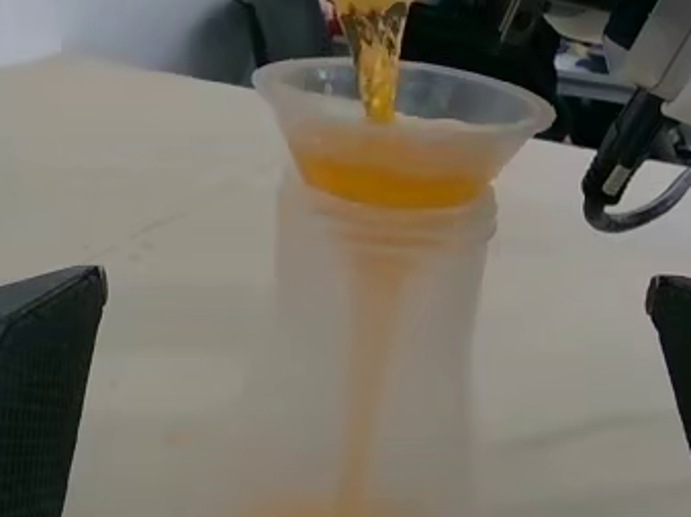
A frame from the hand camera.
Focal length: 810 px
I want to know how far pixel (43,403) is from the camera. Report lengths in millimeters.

79 millimeters

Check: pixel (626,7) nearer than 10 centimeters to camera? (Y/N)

N

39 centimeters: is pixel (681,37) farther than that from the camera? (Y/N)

N

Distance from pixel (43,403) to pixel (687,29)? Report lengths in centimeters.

17.1 centimeters

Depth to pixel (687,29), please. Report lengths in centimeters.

19.0 centimeters

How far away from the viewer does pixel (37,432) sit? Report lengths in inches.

3.0 inches

